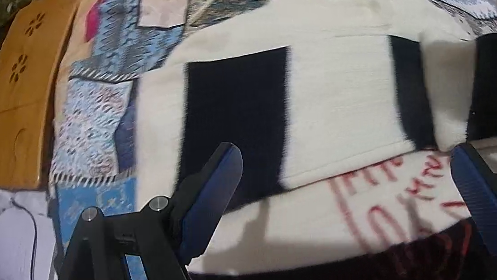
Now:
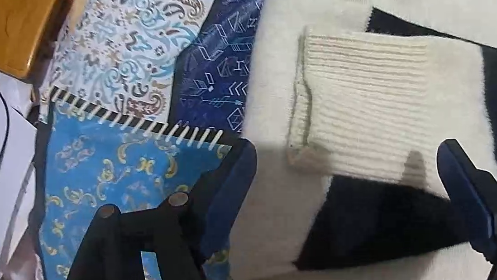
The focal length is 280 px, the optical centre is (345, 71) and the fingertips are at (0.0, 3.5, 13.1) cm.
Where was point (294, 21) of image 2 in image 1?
[150, 91]
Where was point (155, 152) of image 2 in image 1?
[115, 192]
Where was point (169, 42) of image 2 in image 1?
[110, 127]
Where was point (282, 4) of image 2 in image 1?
[144, 83]
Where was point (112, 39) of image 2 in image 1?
[79, 136]
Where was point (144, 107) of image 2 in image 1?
[105, 169]
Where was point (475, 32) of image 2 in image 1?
[265, 44]
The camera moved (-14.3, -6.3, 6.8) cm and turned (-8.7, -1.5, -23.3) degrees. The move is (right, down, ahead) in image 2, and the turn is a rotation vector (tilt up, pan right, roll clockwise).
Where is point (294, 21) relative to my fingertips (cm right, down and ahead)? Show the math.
Same point in image 1: (150, 91)
Lens distortion: too large to triangulate
Estimated depth ≈ 15.8 cm
Right of the camera = (x - centre x) × depth / focal length = (294 - 345) × 15.8 / 280 = -2.9 cm
Down from the camera = (y - centre y) × depth / focal length = (21 - 71) × 15.8 / 280 = -2.8 cm
From the fingertips = (right, down, depth) - fingertips = (-2.9, -2.8, 15.8) - (0.0, 3.5, 13.1) = (-2.9, -6.3, 2.7) cm
Would closing now pinch that exact spot? no
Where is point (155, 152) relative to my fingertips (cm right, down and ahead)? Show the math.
Same point in image 1: (115, 192)
Lens distortion: large, but it has little effect on this depth
Corrected for the turn = (115, 192) rotated by (8.7, 1.5, 23.3) degrees = (114, 51)
Parallax in y = 51 - 152 = -101 px
Pixels from centre = 51 - 71 = -20 px
Depth = (focal length × move down - pixels from centre × move ahead) / parallax = (280 × (-6.3) - (-20) × 6.8) / (-101) = (-1764 - (-136)) / (-101) = -1628 / (-101) = 16.1 cm
Right of the camera ≈ -13.7 cm
Down from the camera ≈ 5.8 cm
From the fingertips = (right, down, depth) - fingertips = (-13.7, 5.8, 16.1) - (0.0, 3.5, 13.1) = (-13.7, 2.3, 3.0) cm
Would closing now pinch that exact spot? no
